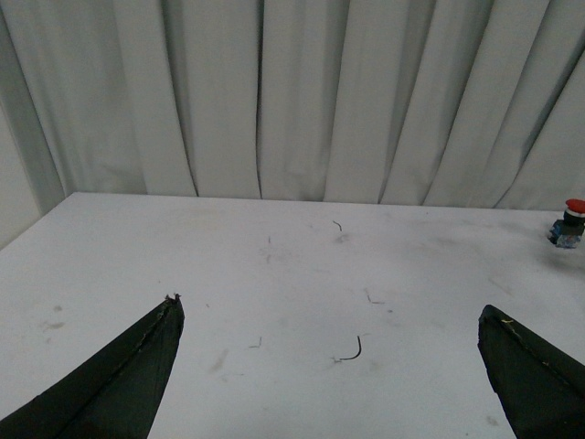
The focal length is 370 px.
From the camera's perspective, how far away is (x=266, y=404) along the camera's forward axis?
347mm

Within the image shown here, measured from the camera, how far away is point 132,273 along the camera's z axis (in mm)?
511

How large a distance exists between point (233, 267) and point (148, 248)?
0.470ft

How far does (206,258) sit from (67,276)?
19.0 centimetres

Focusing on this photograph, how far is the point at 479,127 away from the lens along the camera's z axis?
23.25 inches

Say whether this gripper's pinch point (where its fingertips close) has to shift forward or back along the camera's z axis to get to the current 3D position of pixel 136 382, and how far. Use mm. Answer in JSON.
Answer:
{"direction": "back", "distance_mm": 25}

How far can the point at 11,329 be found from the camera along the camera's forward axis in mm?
416

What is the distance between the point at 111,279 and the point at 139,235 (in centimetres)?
10.9

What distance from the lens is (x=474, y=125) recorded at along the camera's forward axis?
0.589 metres

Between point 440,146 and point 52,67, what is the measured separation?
2.103 ft

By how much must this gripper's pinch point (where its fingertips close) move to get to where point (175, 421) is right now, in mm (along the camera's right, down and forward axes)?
(-116, 158, 228)

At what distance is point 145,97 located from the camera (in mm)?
575

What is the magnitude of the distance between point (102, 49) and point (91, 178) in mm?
250

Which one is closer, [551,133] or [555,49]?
[555,49]

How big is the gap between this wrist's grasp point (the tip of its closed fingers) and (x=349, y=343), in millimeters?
339

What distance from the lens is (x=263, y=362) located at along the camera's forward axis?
38.9cm

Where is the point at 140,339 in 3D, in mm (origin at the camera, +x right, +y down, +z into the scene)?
(-33, 25, 79)

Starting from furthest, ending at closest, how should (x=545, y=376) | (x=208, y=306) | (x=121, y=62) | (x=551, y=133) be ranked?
(x=551, y=133) > (x=121, y=62) > (x=208, y=306) > (x=545, y=376)

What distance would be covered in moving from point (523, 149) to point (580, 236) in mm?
169

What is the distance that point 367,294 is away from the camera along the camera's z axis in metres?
0.489

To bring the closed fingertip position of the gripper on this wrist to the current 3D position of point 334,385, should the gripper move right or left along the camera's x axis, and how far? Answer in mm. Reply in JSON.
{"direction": "right", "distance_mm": 33}

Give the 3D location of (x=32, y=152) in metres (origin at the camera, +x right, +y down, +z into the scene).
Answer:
(-0.431, -0.120, 0.597)

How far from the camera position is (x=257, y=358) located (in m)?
0.393

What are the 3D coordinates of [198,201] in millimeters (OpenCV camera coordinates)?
(-178, -44, 692)

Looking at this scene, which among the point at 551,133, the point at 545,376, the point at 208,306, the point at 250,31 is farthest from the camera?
the point at 551,133

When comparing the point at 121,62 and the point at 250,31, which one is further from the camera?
the point at 121,62
